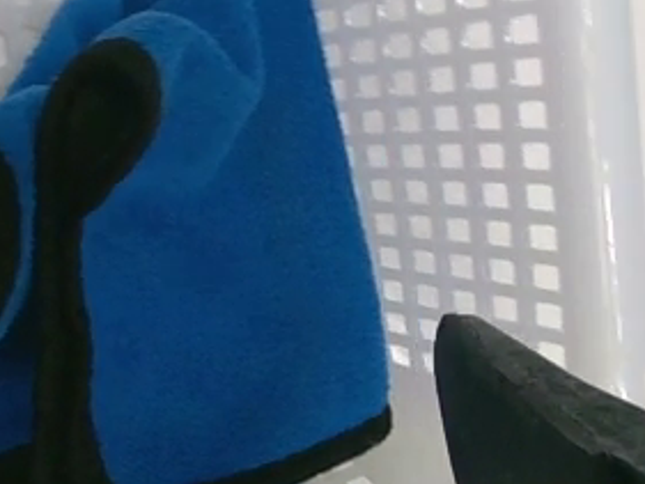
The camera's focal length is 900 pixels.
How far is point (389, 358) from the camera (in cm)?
27.8
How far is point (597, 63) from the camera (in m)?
0.205
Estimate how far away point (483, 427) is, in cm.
11.9
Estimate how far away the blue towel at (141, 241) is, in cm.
23.5
